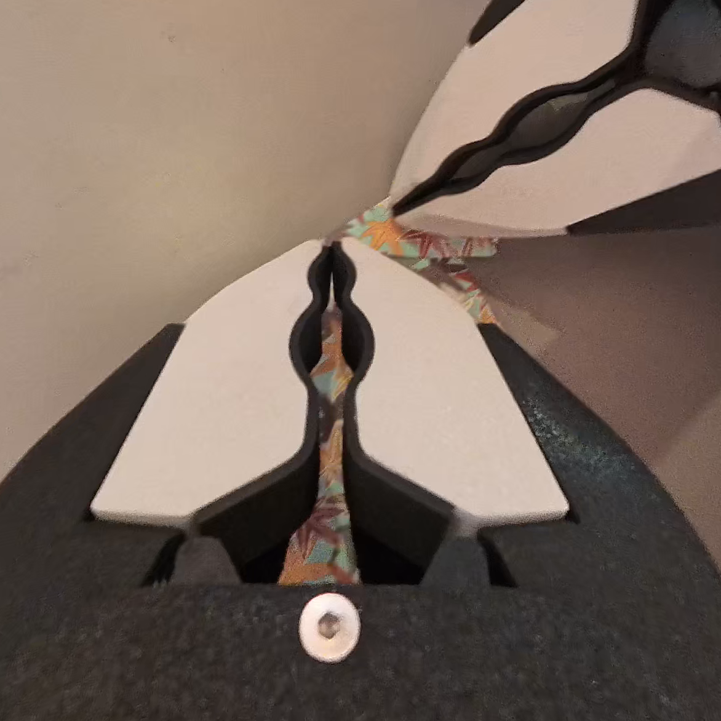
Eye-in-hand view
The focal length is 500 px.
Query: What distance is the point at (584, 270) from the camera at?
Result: 7.3in
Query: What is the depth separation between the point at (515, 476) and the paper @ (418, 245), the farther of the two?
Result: 4.0in
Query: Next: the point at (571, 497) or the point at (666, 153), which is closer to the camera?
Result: the point at (571, 497)
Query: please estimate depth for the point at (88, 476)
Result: 2.7in
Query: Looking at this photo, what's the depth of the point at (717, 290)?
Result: 7.6in
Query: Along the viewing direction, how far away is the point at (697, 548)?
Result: 2.6in
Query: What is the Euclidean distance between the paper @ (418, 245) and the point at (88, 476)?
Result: 5.2in
